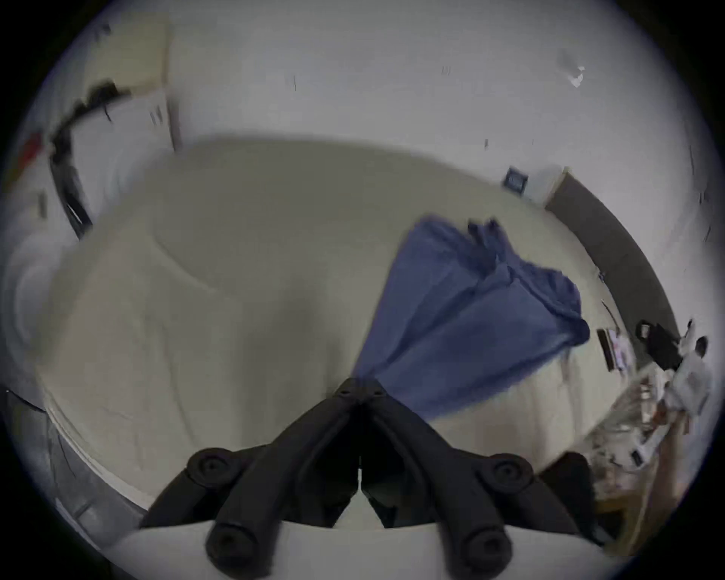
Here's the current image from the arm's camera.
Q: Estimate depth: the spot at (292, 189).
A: About 377 millimeters.
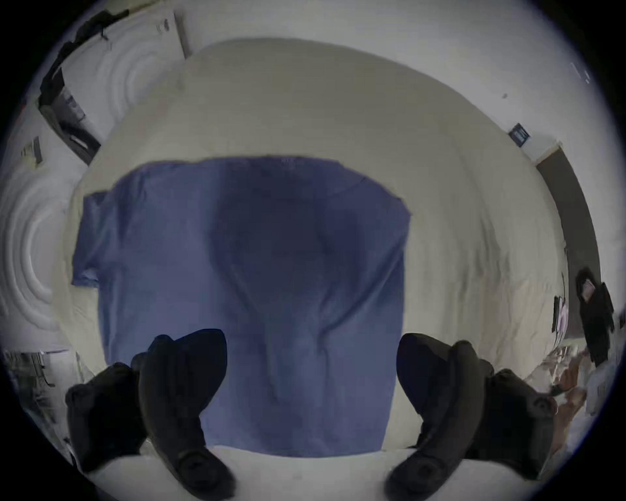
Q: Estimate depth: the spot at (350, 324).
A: About 178 millimeters.
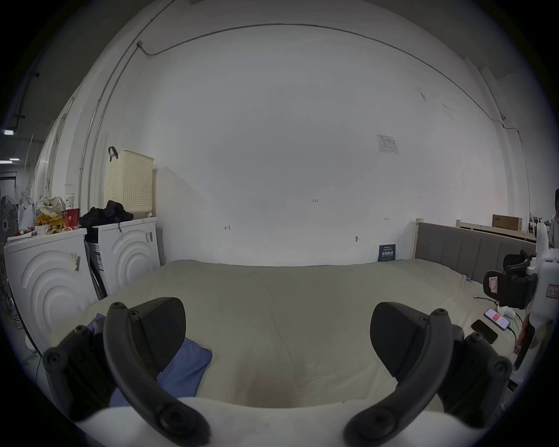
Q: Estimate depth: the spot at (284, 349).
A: About 390 millimeters.
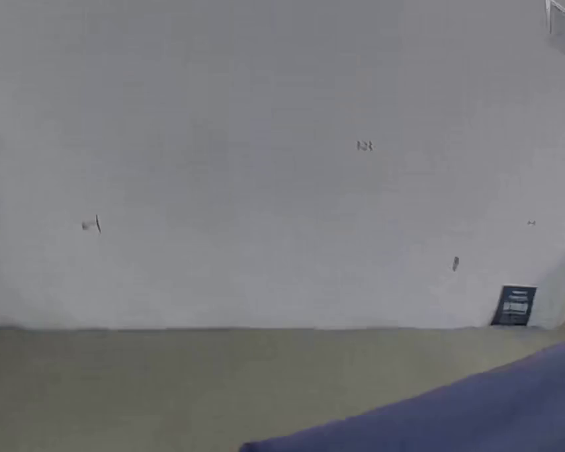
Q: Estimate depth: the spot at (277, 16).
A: About 767 millimeters.
